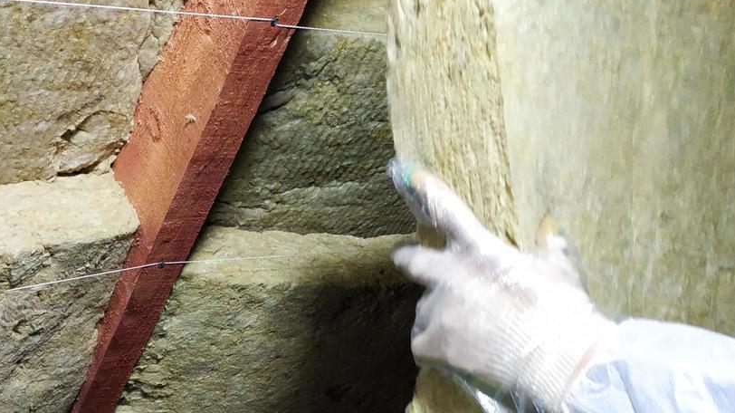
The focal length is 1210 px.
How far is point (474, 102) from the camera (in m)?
0.823
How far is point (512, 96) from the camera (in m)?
0.811
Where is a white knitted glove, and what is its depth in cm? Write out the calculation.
Location: (497, 301)
Edge pixels: (390, 165), (571, 380)
Size in the image = √((571 - 390)² + (380 - 165)²) = 281 px
Actual size ≈ 20.0 cm
Depth = focal length × actual size / size in the image = 1210 × 20.0 / 281 = 86.1 cm
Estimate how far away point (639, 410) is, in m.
0.809
